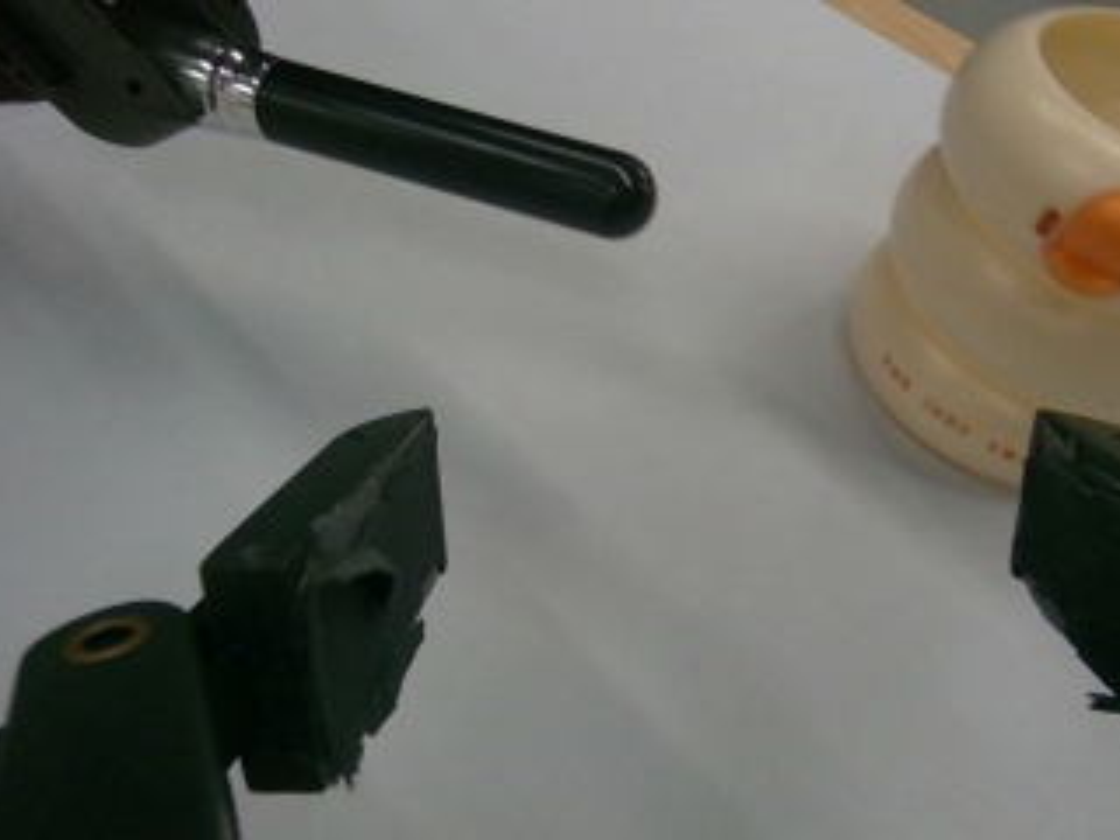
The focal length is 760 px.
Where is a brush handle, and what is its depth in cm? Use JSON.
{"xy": [558, 180], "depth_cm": 13.7}
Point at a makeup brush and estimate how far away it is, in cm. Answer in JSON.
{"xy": [148, 68], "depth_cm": 14.1}
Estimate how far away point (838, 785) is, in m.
0.165
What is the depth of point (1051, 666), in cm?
19.1
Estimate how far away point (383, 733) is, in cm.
15.8
